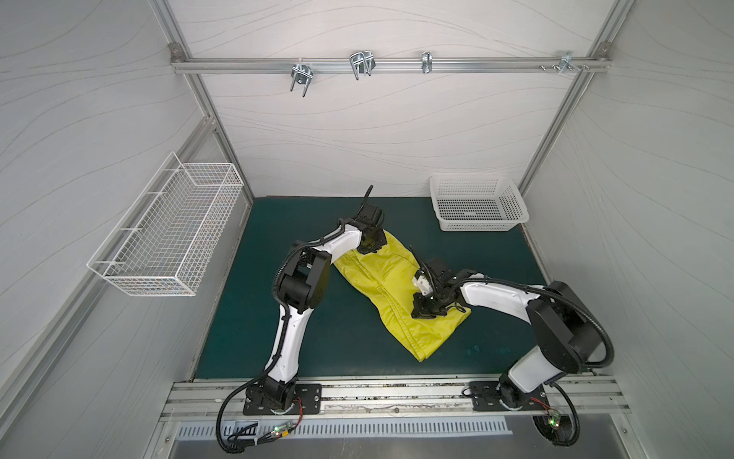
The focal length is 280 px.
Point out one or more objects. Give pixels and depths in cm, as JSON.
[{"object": "metal U-bolt hook", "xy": [302, 74], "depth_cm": 80.5}, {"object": "horizontal aluminium rail", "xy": [571, 64], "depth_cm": 75.6}, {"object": "metal double hook clamp", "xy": [363, 62], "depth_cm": 78.2}, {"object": "metal bracket hook", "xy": [566, 59], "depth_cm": 77.8}, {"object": "white slotted cable duct", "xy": [505, 427], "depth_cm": 71.6}, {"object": "small metal hook", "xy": [426, 67], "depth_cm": 79.2}]
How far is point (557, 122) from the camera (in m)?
0.967
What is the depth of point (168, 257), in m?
0.674
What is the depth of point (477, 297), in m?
0.614
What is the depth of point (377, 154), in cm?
110.5
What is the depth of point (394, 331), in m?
0.865
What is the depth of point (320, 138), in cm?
102.4
